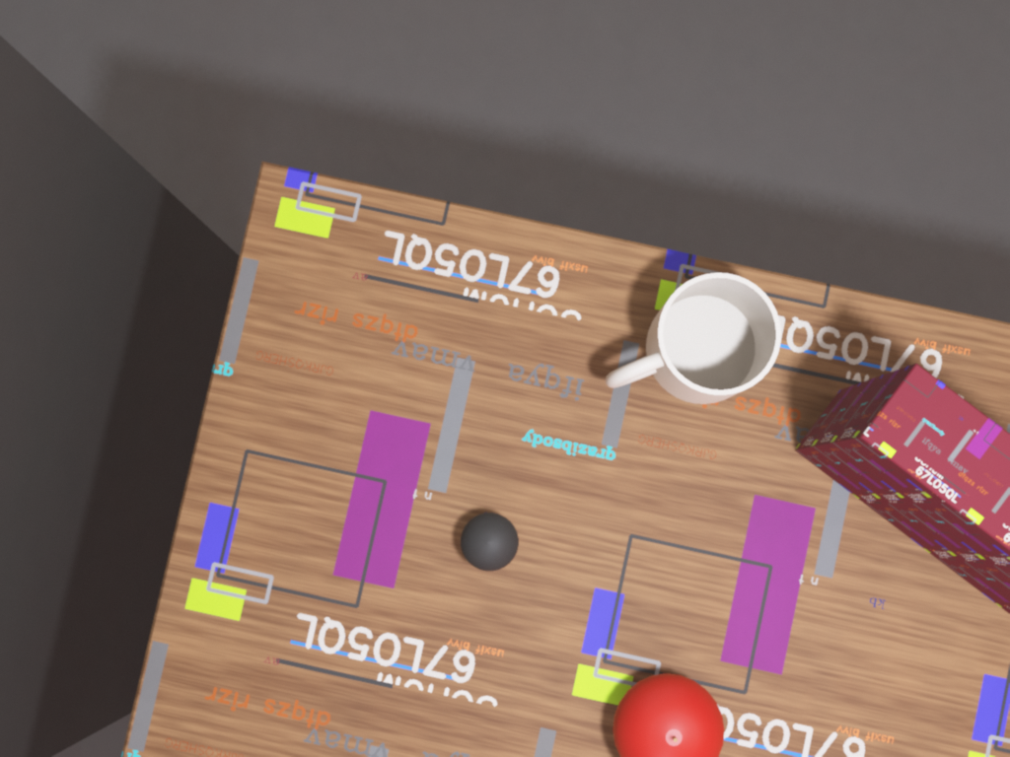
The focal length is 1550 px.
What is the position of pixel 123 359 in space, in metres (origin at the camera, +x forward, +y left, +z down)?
(1.364, 0.336, -0.017)

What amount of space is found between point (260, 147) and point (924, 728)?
1.095 metres

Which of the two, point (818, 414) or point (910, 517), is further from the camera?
point (818, 414)

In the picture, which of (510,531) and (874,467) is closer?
(874,467)

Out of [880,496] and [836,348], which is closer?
[880,496]

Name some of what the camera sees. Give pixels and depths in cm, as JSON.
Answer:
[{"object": "mug", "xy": [708, 340], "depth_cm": 107.8}]

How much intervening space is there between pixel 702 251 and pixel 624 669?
85.0cm

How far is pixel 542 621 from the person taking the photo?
1.067 m

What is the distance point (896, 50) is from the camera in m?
1.843

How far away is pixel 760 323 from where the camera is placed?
3.413 ft

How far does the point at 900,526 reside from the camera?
1.056 m

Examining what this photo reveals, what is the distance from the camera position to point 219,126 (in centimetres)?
183.8

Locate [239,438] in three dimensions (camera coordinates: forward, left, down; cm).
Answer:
(107.8, 18.5, 4.2)

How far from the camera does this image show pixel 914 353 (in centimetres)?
108.1

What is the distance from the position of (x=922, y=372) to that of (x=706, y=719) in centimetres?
27.9

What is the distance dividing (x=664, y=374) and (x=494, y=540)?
15.8 centimetres

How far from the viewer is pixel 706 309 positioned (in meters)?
1.080

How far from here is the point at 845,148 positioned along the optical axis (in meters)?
1.833
